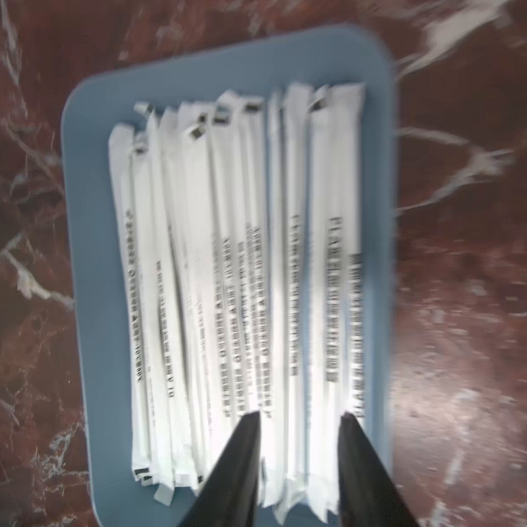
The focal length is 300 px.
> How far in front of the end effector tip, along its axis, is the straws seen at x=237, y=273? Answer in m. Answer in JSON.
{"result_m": 0.105}
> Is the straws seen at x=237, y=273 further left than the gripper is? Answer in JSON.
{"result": true}
